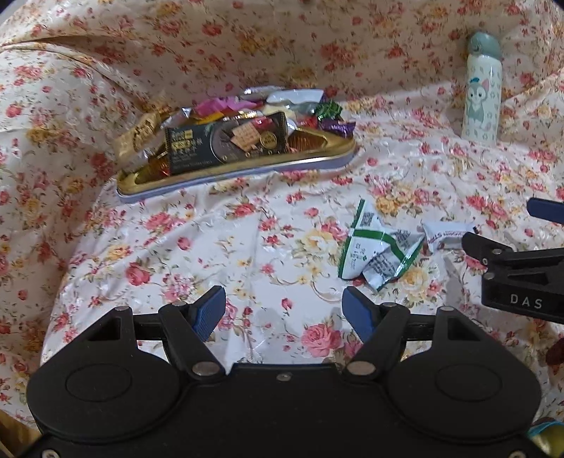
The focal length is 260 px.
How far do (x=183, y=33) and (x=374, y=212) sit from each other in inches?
13.82

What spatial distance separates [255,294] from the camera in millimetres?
203

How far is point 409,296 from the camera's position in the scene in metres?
0.187

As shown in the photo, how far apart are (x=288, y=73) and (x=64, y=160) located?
35.5cm

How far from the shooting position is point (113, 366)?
51 mm

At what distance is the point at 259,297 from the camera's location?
20.1cm

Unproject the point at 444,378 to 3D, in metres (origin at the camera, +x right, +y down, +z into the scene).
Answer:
(0.039, 0.037, 0.048)

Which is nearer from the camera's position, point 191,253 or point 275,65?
point 191,253

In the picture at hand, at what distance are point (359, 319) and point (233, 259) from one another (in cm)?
14.3

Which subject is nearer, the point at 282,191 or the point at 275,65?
the point at 282,191

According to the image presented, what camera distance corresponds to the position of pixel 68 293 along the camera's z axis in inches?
8.11

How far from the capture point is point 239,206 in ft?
0.890

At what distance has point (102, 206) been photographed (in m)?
0.298

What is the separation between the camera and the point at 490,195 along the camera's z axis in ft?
0.806

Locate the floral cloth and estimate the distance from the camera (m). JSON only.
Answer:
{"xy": [247, 247], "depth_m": 0.236}

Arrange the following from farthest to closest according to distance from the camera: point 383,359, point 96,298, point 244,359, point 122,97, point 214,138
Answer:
point 122,97
point 214,138
point 96,298
point 244,359
point 383,359

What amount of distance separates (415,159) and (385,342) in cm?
28.5

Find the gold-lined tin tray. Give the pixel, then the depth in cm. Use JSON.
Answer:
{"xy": [317, 160], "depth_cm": 27.1}

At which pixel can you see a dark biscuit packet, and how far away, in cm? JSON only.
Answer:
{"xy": [226, 141], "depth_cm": 27.0}

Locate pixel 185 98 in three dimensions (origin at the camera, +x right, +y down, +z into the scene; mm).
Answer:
(-169, -224, 388)
